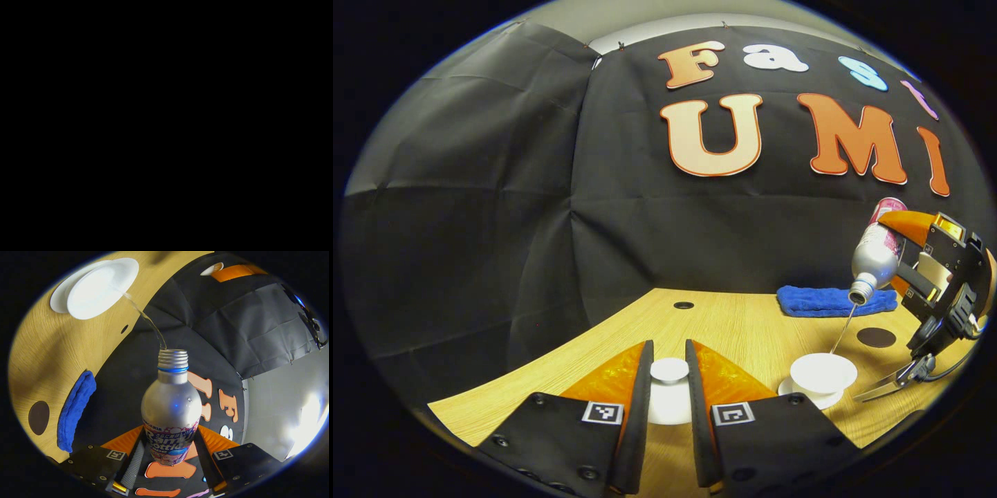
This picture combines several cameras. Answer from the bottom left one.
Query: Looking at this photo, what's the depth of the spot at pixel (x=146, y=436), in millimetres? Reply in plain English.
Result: In this image, the depth of the spot at pixel (x=146, y=436) is roughly 112 mm.
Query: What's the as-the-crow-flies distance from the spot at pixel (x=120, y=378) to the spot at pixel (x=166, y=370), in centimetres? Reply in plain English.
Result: distance from the spot at pixel (x=120, y=378) to the spot at pixel (x=166, y=370) is roughly 41 cm
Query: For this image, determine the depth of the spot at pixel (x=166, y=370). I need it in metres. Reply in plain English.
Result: The range from the camera to the spot at pixel (x=166, y=370) is 0.09 m.
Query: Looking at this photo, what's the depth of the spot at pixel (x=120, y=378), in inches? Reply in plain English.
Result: The depth of the spot at pixel (x=120, y=378) is 18 in.
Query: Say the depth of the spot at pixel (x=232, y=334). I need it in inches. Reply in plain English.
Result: The spot at pixel (x=232, y=334) lies at roughly 27 in from the camera.
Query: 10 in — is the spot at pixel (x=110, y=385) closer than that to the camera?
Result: no
